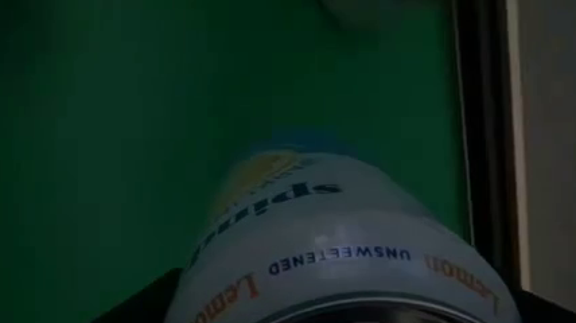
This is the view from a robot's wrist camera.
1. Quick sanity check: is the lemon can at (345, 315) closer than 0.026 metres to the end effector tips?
No
